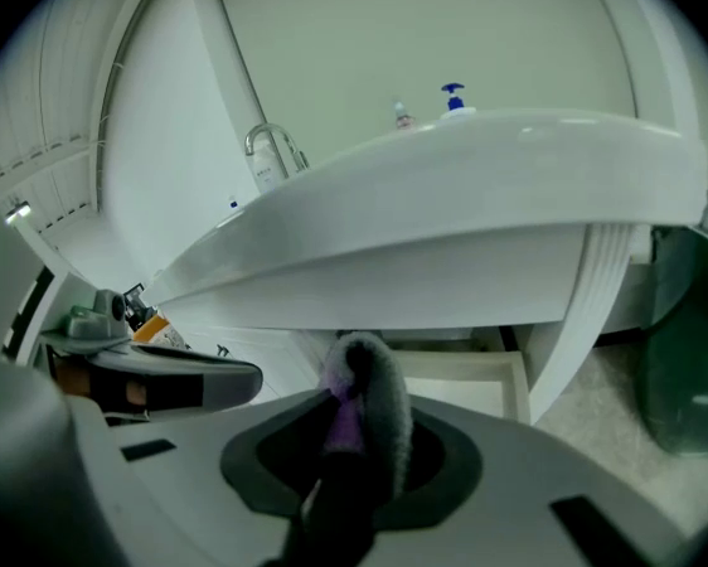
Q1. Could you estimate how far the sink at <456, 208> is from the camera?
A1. 6.9 centimetres

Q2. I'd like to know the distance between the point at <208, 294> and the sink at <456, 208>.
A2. 32.6 centimetres

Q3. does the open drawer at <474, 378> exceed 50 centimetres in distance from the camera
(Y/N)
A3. N

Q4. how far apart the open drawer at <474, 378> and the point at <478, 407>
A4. 3.8 centimetres

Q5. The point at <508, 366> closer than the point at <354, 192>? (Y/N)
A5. N

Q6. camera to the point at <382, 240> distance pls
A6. 8.8 centimetres

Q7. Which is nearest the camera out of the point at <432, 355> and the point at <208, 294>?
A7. the point at <432, 355>

